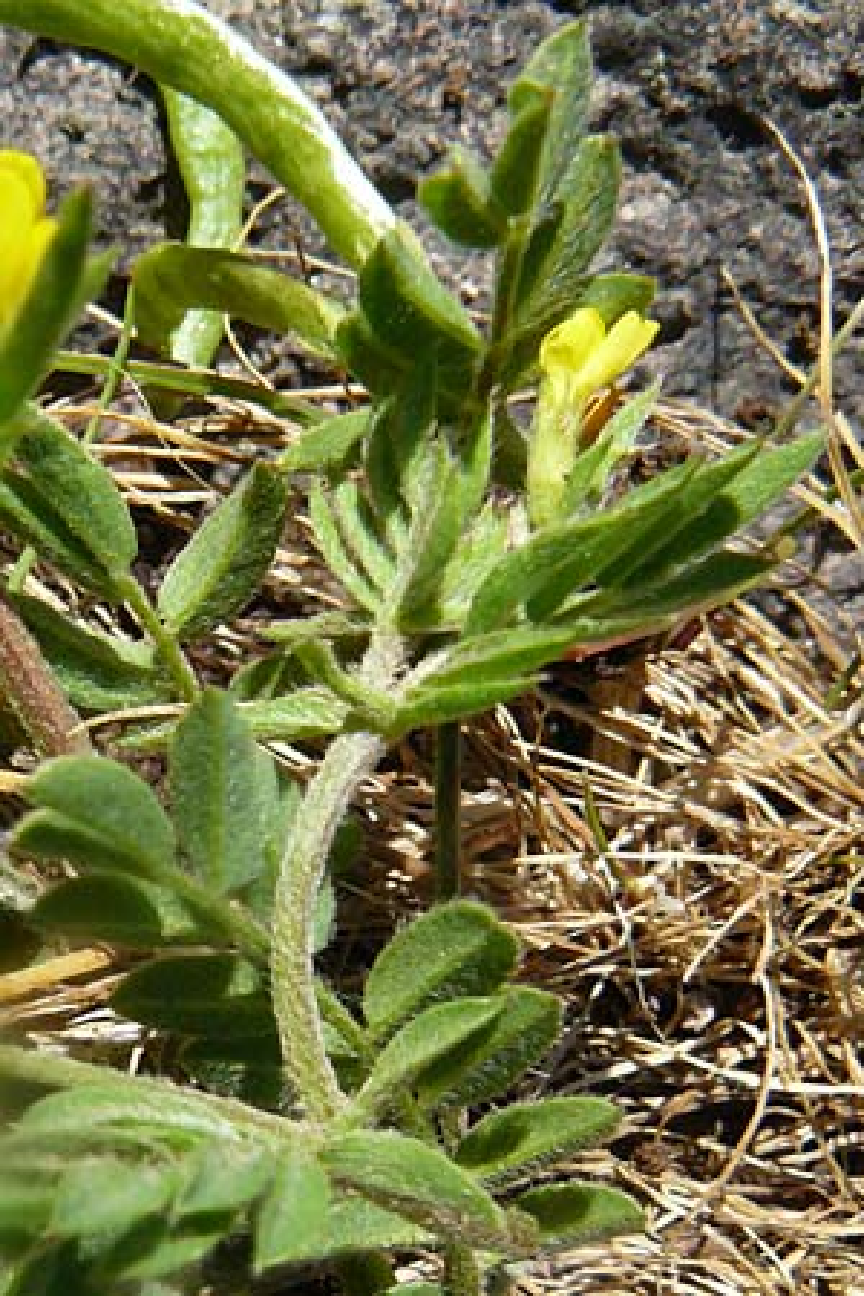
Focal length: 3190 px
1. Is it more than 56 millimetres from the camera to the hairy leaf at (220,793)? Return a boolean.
true
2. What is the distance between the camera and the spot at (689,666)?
Close to 18.9 centimetres.
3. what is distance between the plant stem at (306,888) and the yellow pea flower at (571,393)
About 2.8 centimetres, straight-line.
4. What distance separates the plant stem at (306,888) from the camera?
Depth: 14.2 centimetres.
